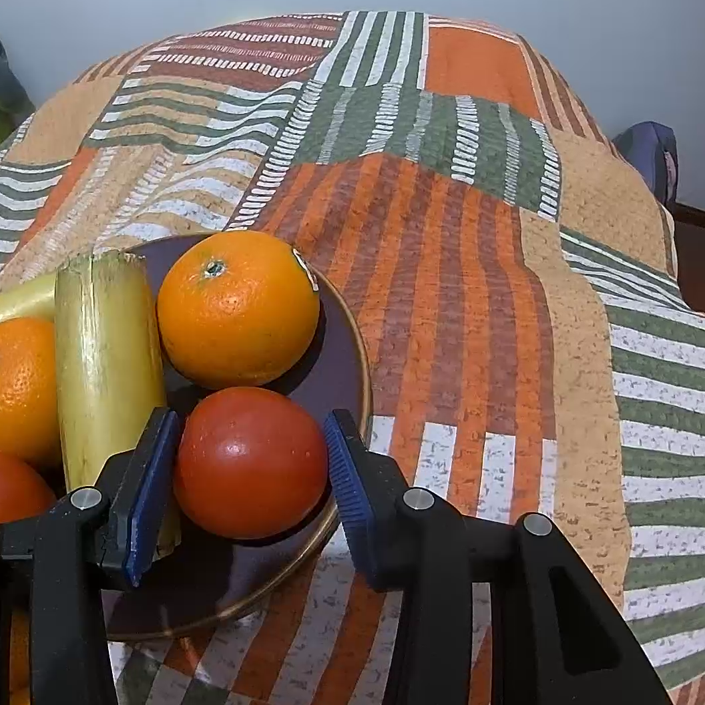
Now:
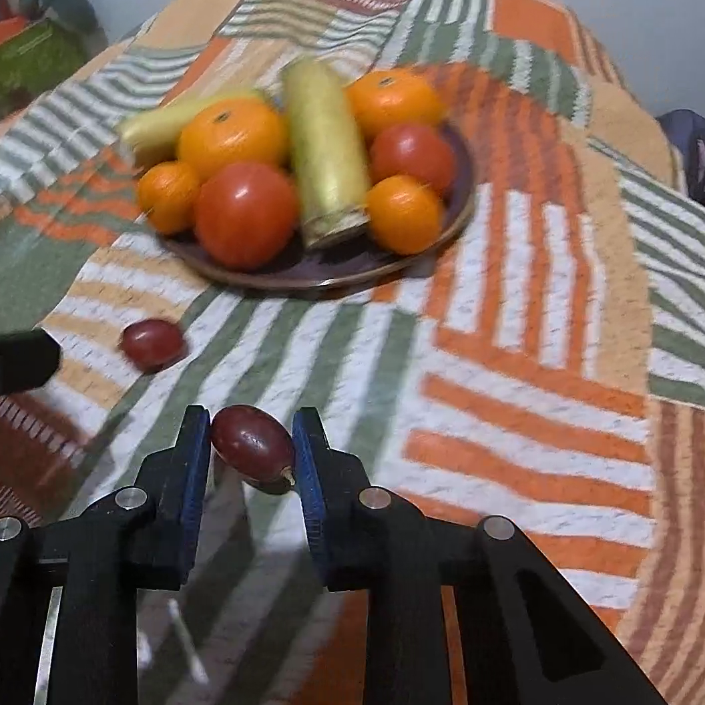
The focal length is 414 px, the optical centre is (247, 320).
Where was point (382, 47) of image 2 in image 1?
[274, 140]
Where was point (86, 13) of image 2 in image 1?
[13, 89]
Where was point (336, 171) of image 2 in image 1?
hidden
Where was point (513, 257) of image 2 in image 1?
hidden
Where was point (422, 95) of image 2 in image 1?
[273, 290]
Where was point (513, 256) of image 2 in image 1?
hidden
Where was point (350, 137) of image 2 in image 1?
[129, 420]
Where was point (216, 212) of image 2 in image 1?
out of view
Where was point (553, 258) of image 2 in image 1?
hidden
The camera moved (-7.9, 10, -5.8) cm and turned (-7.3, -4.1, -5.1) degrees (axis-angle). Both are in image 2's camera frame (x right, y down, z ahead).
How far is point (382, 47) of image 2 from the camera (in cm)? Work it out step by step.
In image 1: (274, 140)
Lens distortion: too large to triangulate
Estimated depth ≈ 32.4 cm
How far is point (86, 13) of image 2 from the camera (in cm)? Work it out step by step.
In image 1: (13, 89)
Lens distortion: too large to triangulate
Estimated depth ≈ 110.8 cm
